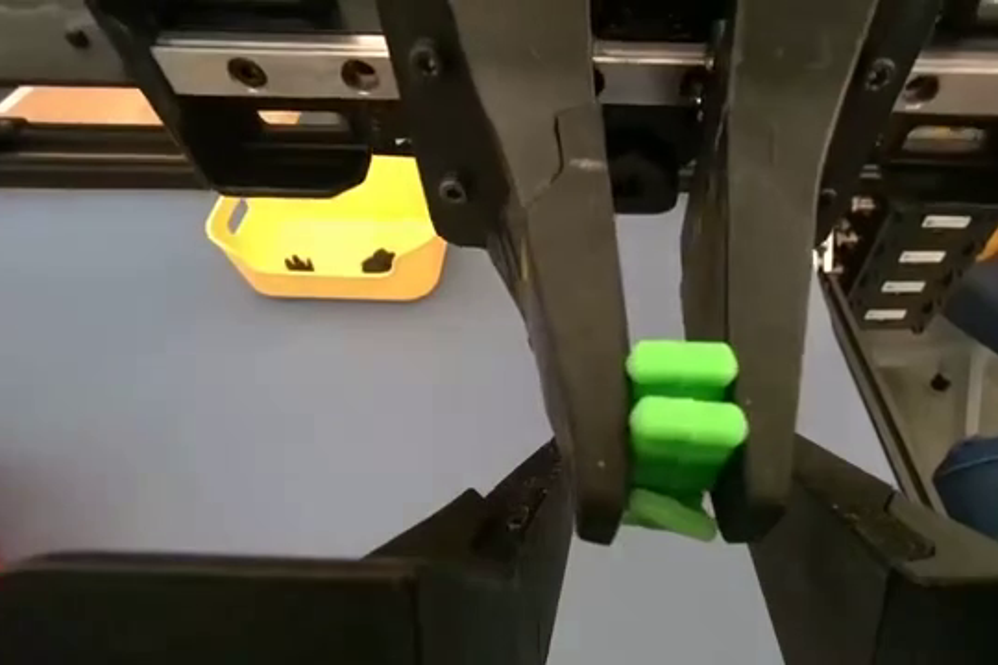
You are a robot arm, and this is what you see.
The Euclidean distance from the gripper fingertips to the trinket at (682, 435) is 0.050 m.
